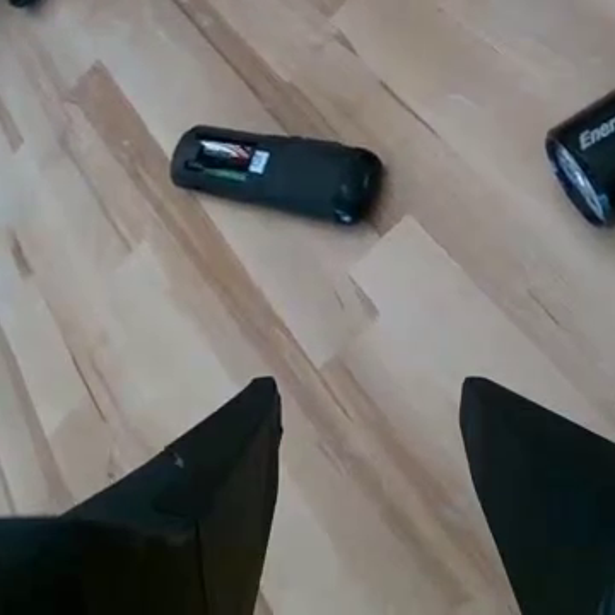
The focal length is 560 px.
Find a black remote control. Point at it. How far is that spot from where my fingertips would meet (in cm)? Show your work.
Where the fingertips would meet: at (379, 404), depth ≈ 10.9 cm
Black remote control: at (311, 178), depth ≈ 29.0 cm
Forward = object depth - fingertip depth = 29.0 - 10.9 = 18.1 cm
Right of the fingertips ≈ -1.7 cm
Down from the fingertips ≈ -8.7 cm
Distance = √(forward² + right² + down²) = √(18.1² + (-1.7)² + (-8.7)²) = 20.2 cm
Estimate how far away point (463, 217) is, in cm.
27.0
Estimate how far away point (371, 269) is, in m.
0.286
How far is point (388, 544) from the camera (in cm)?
25.3
